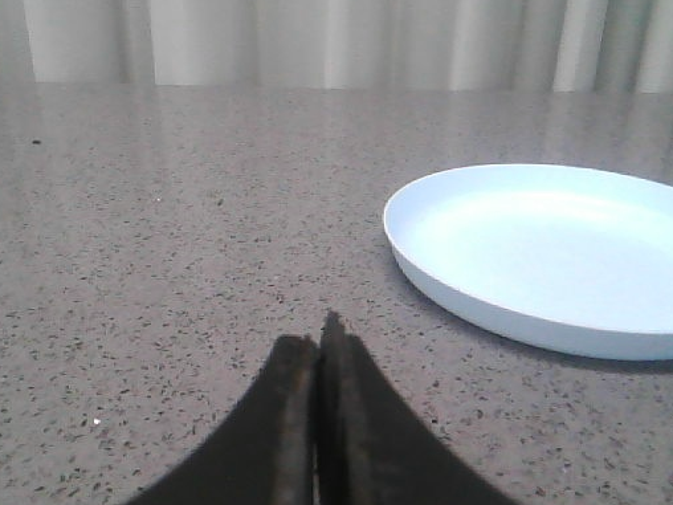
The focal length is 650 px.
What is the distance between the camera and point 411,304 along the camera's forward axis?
293 mm

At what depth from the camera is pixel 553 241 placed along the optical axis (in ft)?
1.160

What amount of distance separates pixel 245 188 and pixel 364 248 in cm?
11.2

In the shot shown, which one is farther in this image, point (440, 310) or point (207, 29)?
point (207, 29)

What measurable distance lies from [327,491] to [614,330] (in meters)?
0.182

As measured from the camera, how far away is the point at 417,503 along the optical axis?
0.219 ft

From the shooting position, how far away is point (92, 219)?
36.9 centimetres

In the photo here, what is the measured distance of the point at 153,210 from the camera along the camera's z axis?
384mm

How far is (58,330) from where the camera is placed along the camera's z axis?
0.880ft

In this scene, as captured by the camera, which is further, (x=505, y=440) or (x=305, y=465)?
(x=505, y=440)

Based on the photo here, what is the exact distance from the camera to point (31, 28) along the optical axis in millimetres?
653

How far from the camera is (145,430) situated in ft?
0.711

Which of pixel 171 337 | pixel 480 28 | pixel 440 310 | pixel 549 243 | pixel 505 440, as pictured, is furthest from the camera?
pixel 480 28

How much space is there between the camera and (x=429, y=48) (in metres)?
0.682

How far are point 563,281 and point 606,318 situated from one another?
0.108 feet

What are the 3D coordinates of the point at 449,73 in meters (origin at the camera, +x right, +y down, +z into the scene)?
(0.120, -0.189, 0.686)

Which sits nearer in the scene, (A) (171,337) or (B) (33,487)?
(B) (33,487)

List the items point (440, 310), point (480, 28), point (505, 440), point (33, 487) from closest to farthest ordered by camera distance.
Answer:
1. point (33, 487)
2. point (505, 440)
3. point (440, 310)
4. point (480, 28)

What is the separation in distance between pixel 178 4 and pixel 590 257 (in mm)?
495

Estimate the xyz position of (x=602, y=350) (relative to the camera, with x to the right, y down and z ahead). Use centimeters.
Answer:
(10.1, 3.7, 25.2)

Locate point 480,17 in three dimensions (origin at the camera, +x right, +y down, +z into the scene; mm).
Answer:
(144, -236, 653)

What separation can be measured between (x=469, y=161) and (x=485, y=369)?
0.256m

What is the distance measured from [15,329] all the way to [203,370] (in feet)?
0.284
